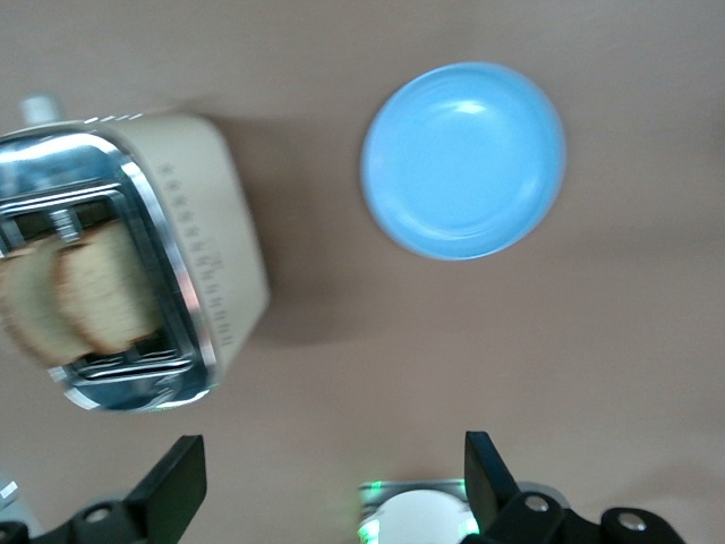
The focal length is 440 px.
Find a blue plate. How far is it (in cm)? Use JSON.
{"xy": [463, 159], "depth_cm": 46.0}
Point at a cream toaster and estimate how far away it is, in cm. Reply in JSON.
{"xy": [216, 255], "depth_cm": 39.9}
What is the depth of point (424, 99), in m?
0.436
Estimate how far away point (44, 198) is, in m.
0.325
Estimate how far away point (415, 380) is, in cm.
58.1
